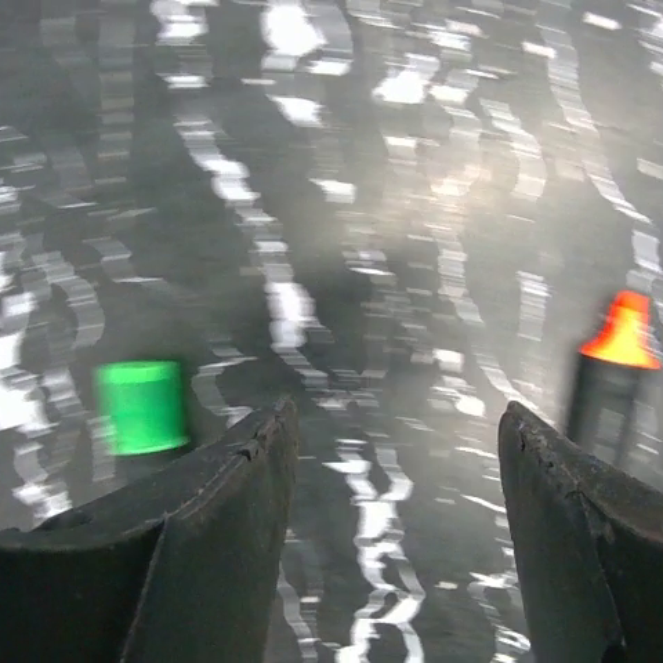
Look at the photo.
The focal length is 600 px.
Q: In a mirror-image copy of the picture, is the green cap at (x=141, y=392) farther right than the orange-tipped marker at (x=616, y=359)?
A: yes
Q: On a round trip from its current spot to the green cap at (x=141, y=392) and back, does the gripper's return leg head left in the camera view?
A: no
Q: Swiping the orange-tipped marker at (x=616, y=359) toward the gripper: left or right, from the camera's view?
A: left
